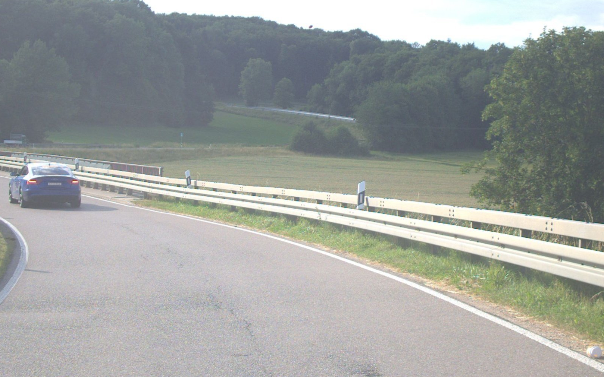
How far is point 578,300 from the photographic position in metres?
12.6

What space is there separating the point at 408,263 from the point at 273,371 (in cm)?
938

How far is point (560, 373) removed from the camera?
930 cm

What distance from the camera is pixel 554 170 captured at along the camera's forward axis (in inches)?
2129

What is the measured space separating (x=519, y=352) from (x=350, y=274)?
752 centimetres

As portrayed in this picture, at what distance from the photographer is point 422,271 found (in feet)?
57.4

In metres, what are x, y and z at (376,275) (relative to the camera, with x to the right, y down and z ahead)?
(1.03, 1.18, 17.59)

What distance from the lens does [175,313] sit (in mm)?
13400

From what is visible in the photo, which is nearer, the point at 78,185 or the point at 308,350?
the point at 308,350

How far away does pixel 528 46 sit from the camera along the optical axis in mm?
55178

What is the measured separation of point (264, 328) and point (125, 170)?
3607cm

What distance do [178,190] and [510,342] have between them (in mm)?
29963

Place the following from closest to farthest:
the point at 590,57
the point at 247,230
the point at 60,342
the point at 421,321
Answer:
the point at 60,342
the point at 421,321
the point at 247,230
the point at 590,57

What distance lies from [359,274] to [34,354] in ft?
25.0

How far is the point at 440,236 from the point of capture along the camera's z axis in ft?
58.4

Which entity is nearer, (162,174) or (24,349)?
(24,349)

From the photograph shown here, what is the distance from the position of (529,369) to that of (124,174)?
39.2 meters

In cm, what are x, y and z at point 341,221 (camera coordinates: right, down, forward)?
(76, 62, 2425)

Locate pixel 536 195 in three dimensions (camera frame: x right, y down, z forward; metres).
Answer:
(10.08, 0.29, 55.17)

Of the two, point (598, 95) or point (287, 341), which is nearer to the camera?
point (287, 341)

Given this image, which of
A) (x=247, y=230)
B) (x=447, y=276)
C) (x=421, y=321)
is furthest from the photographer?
(x=247, y=230)

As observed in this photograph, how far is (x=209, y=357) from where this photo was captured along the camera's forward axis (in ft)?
33.9

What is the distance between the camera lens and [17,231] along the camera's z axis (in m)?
28.9
